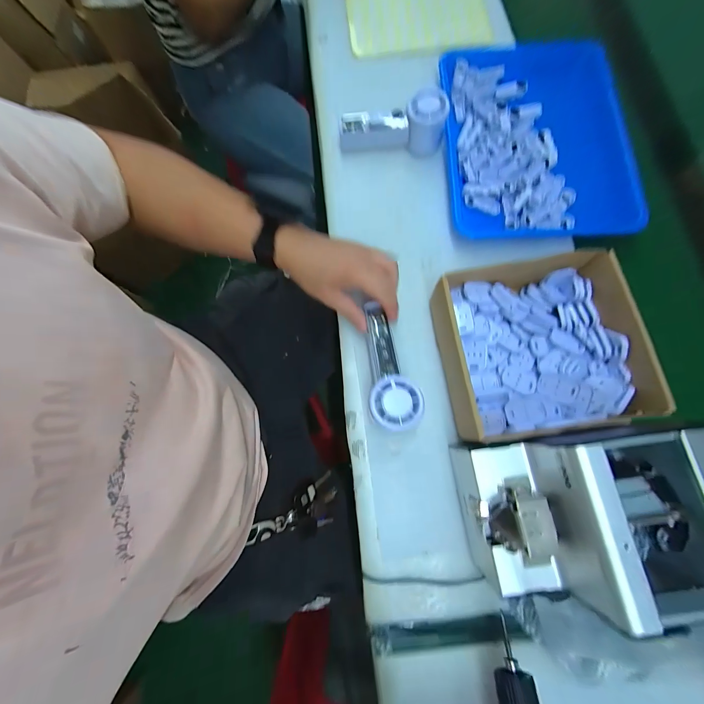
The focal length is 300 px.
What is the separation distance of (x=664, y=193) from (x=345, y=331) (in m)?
2.173

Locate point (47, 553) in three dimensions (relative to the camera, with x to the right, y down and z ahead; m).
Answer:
(-0.175, 0.116, 0.175)

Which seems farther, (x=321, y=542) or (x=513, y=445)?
(x=321, y=542)

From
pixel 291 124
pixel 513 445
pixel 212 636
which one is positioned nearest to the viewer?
pixel 513 445

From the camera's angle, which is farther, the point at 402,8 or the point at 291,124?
the point at 291,124

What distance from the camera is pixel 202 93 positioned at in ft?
2.370

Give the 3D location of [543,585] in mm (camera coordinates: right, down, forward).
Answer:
(165, 202, 263)

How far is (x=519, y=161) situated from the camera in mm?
433

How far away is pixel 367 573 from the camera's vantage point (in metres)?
0.334

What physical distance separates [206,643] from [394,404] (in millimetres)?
775

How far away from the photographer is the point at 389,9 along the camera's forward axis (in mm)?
593

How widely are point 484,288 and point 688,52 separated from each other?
5.607ft

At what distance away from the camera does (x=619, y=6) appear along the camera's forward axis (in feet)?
3.417

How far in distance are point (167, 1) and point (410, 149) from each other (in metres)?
0.581

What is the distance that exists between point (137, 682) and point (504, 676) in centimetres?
74.5

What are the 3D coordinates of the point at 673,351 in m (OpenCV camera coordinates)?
(1.791, -0.003, 1.692)

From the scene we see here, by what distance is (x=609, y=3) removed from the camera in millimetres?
1051

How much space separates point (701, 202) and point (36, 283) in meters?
2.416

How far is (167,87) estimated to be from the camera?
1305 millimetres

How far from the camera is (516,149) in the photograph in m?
0.438

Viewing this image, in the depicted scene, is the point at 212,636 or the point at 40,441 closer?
the point at 40,441

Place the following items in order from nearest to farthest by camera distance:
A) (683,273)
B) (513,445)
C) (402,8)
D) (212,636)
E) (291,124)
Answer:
(513,445), (402,8), (212,636), (291,124), (683,273)

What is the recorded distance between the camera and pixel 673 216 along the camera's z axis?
1.588 metres
